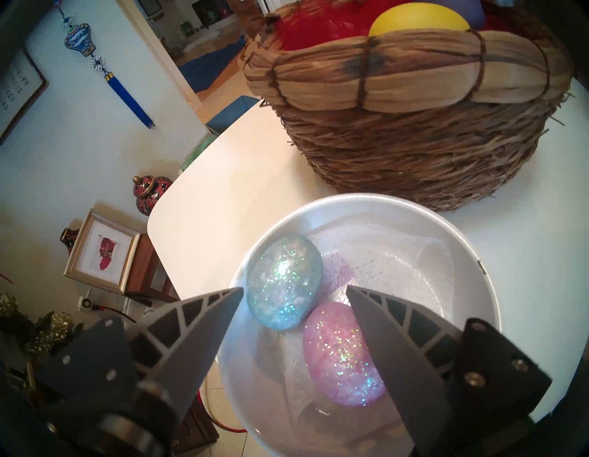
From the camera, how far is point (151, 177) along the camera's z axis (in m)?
1.002

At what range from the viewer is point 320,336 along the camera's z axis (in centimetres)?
9.9

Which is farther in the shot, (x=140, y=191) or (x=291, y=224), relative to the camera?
(x=140, y=191)

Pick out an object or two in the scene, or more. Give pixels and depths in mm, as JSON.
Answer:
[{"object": "blue egg", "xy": [284, 280], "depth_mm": 112}, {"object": "pink egg", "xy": [337, 354], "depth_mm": 92}, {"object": "white bowl", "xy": [471, 286], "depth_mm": 97}]

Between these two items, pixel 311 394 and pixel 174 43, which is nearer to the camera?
pixel 311 394

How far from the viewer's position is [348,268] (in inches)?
5.89

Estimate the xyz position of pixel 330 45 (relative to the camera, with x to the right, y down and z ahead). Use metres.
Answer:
(0.014, -0.073, 0.080)

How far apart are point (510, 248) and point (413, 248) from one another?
0.082m

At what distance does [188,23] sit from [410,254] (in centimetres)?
604.0

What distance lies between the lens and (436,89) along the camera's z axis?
7.0 cm

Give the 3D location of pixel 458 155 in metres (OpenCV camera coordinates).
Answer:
(0.082, -0.037, 0.102)

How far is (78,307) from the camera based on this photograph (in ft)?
2.692

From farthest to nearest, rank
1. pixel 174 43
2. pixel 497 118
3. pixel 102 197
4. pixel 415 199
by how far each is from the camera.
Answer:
pixel 174 43
pixel 102 197
pixel 415 199
pixel 497 118

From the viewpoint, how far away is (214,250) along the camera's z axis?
0.216 m

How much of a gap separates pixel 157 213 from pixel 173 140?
1155 mm

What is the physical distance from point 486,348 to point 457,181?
0.101 metres

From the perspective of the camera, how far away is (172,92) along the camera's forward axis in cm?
108.5

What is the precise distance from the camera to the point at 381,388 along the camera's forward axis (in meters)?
0.086
